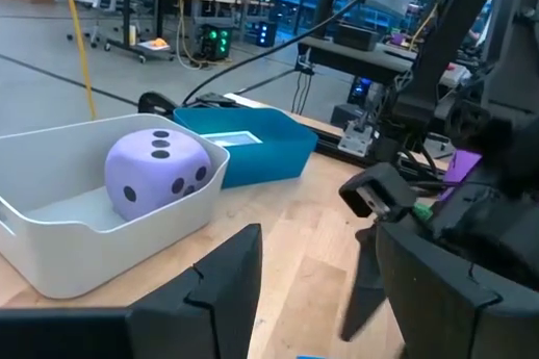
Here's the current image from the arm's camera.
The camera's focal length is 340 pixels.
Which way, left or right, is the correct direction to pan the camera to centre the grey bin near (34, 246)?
Left.
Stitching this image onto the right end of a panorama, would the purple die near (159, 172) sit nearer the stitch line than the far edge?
Yes.
